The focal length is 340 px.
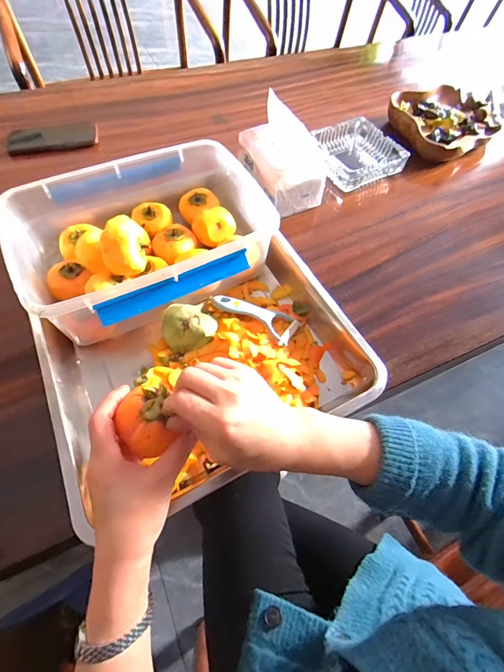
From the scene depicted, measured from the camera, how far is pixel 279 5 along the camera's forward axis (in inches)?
53.94

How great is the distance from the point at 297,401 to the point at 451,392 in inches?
43.02

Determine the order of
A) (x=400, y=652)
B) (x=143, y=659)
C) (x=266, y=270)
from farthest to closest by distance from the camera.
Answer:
1. (x=266, y=270)
2. (x=143, y=659)
3. (x=400, y=652)

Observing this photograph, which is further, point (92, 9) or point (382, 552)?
point (92, 9)

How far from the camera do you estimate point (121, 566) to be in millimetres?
253

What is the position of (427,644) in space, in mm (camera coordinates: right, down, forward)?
(122, 213, 246)

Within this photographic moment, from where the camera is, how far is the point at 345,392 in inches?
16.60

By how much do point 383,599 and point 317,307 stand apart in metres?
0.37

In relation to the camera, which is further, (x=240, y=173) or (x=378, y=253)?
(x=378, y=253)

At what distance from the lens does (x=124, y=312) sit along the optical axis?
383 millimetres

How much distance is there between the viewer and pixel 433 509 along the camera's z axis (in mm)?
293

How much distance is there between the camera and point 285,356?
1.369 ft

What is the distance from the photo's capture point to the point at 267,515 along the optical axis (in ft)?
1.65

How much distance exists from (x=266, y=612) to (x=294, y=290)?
0.40m

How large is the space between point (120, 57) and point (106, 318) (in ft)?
4.82

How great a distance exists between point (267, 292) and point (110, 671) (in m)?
0.40

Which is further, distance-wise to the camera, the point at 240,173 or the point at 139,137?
the point at 139,137

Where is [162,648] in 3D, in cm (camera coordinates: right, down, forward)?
(-21.8, 76.5, 88.6)

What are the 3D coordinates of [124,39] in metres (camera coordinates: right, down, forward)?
(-0.495, -1.152, 1.259)

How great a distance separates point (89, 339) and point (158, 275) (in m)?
0.14

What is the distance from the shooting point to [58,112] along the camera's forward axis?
2.275ft

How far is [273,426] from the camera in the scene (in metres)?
0.27

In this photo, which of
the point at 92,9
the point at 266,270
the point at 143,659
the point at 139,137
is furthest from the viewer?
the point at 92,9
